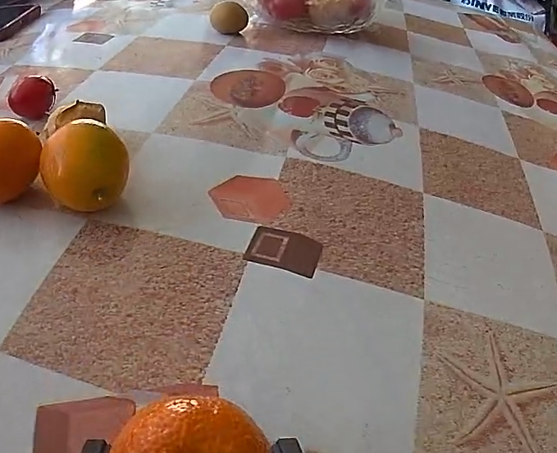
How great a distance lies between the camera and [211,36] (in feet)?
1.14

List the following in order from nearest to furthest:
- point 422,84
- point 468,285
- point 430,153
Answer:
1. point 468,285
2. point 430,153
3. point 422,84

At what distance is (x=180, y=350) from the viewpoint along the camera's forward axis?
145 millimetres

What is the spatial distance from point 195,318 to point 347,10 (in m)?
0.29

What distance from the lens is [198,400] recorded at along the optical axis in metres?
0.10

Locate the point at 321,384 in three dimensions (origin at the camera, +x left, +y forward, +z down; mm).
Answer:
(-13, 143, 45)

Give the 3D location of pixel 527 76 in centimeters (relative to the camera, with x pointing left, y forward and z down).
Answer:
(-21.5, 38.9, -13.6)

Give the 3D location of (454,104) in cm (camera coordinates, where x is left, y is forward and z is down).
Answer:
(-11.5, 31.2, -8.2)

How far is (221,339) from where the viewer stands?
0.15m

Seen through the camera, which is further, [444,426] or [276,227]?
[276,227]

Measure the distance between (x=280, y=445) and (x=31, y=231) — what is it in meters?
0.12

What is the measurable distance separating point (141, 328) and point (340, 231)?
0.281ft

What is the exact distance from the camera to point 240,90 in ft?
0.92

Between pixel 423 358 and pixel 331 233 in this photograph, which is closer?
pixel 423 358

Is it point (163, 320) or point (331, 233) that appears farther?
point (331, 233)

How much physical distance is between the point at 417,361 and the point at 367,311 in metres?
0.02

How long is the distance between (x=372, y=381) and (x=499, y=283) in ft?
0.25

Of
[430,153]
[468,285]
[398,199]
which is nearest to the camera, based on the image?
[468,285]

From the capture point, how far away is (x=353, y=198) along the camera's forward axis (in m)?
0.21

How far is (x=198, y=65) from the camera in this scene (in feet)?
1.00

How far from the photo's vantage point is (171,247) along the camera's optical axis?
17.8 cm

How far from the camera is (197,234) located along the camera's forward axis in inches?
7.26

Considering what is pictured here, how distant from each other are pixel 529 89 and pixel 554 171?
133 millimetres
